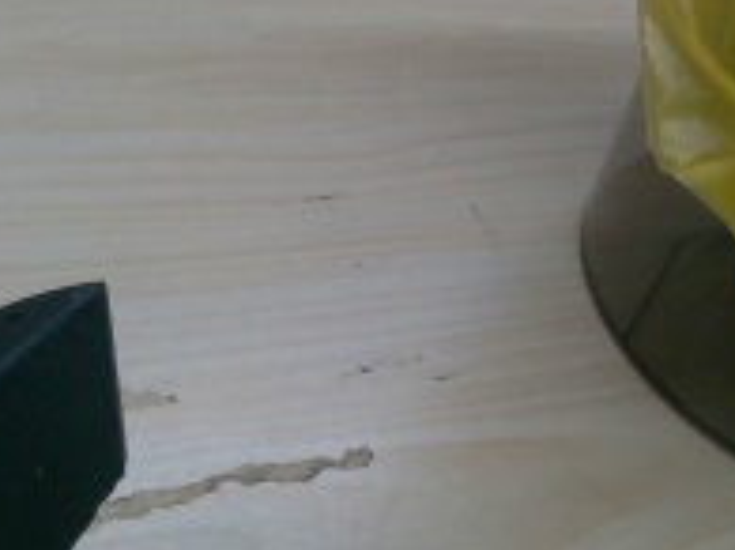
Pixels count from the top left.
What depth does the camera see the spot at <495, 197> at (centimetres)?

About 24.8 centimetres

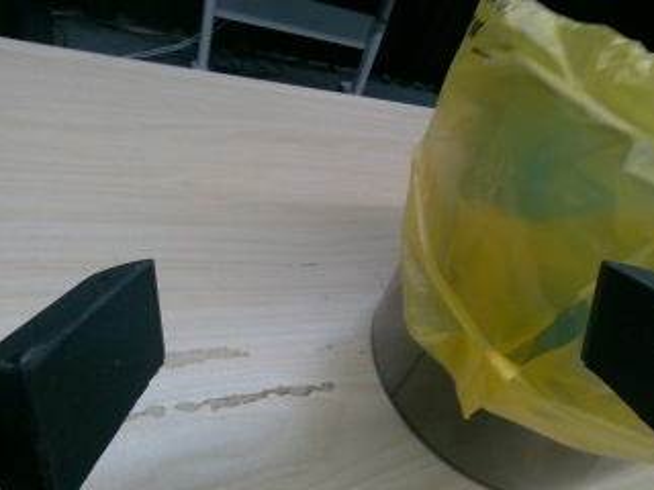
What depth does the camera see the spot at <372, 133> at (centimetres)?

About 43.6 centimetres

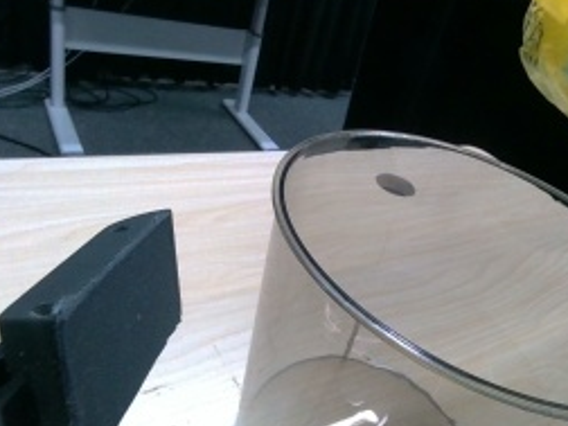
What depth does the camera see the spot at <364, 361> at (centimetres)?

About 12.8 centimetres

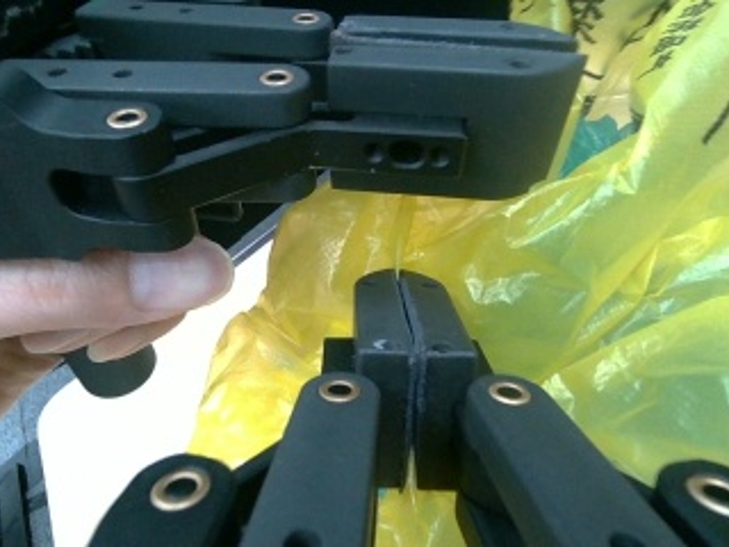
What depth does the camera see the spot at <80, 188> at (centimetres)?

About 6.5 centimetres

